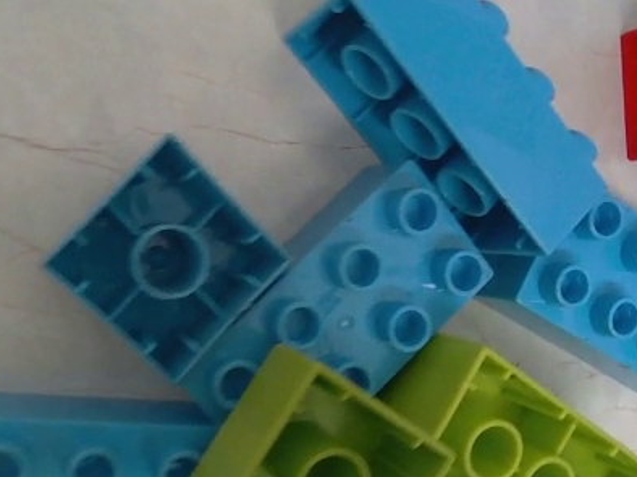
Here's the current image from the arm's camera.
I need the width of the blue brick @ (170, 261). Give it in centimetres.
3.1 cm.
If I'm looking through this camera, how far away is the blue brick @ (170, 261)? Give it in centimetres.
11.5 cm.
